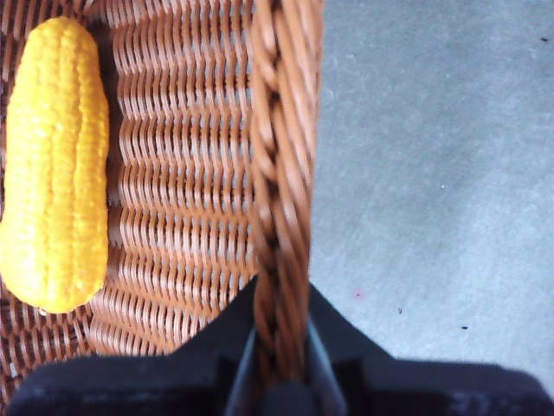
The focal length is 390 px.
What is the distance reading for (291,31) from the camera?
0.282 ft

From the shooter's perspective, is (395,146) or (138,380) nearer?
(138,380)

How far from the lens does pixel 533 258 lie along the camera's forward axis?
1.050 ft

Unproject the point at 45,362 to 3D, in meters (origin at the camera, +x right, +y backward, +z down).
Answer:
(-0.136, -0.223, 0.089)

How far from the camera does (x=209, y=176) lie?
0.181 metres

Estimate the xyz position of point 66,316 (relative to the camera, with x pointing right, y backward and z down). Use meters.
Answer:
(-0.128, -0.231, 0.065)

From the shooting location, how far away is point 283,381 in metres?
0.094

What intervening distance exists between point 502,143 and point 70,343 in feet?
1.127

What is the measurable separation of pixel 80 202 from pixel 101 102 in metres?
0.053

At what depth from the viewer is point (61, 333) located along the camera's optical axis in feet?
0.751

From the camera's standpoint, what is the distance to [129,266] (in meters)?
0.207

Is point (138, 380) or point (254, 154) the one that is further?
point (254, 154)

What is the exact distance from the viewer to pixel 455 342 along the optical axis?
32.8cm

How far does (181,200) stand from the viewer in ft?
0.619

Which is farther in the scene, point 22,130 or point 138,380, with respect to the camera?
point 22,130

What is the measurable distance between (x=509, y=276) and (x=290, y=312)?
296mm

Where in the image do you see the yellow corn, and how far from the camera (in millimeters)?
(57, 164), 190 millimeters

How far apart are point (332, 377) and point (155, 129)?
0.162 meters
